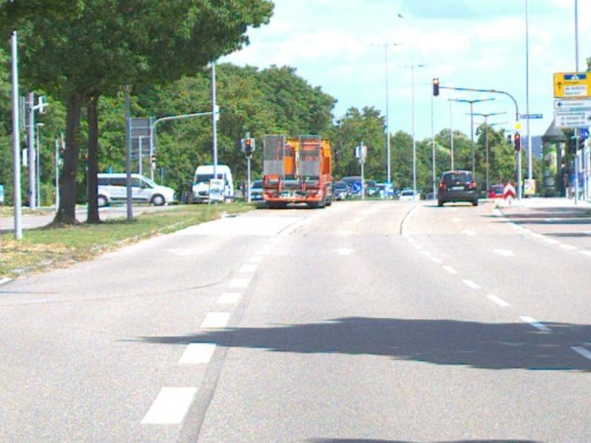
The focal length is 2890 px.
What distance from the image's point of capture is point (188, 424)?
1892 centimetres

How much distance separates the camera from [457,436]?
1808cm

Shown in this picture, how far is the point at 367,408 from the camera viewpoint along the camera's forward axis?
1995cm

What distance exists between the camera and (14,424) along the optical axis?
62.2 feet
